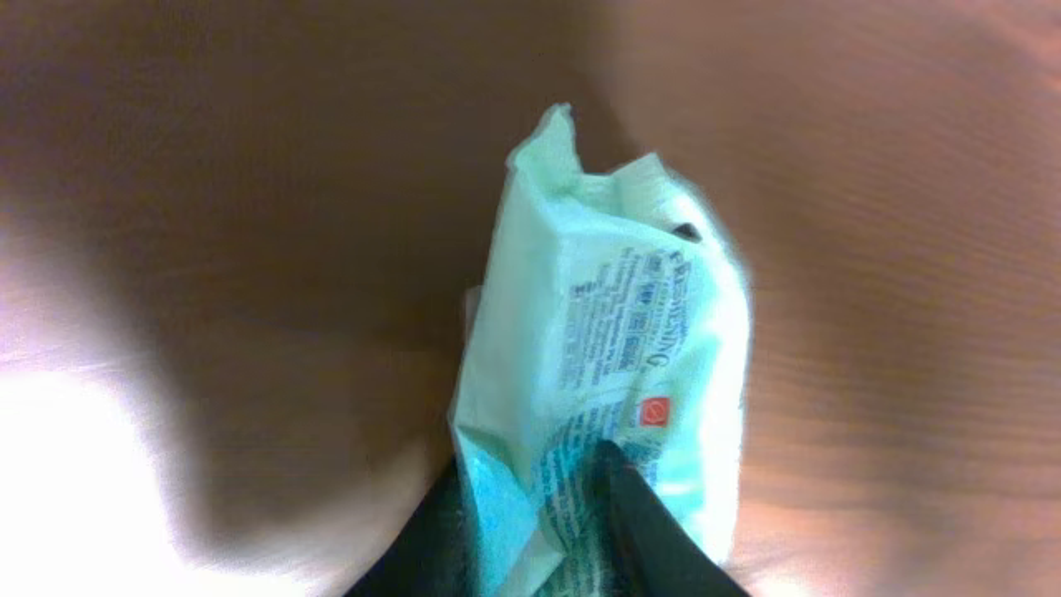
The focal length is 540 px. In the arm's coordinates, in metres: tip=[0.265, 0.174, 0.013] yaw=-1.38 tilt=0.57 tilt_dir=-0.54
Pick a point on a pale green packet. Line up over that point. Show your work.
Pale green packet: pixel (605, 355)
Going straight down, the gripper lands at: (524, 493)
Gap right in the picture: about 0.007 m
Gap up in the picture: about 0.026 m
Picture right, in the arm's axes = (cos(yaw), sin(yaw)) = (cos(-1.38), sin(-1.38)) = (0.190, -0.982)
Picture up, in the arm's axes = (-sin(yaw), cos(yaw)) = (0.982, 0.190)
Move = gap right * picture right + gap up * picture up = 0.007 * (0.190, -0.982) + 0.026 * (0.982, 0.190) = (0.027, -0.002) m
Target = tip + move = (0.265, 0.174) + (0.027, -0.002) = (0.292, 0.172) m
Length of the move = sqrt(0.027^2 + (-0.002)^2) = 0.027 m
Lined up to begin with (within 0.02 m)? 0.027 >= 0.02, so no
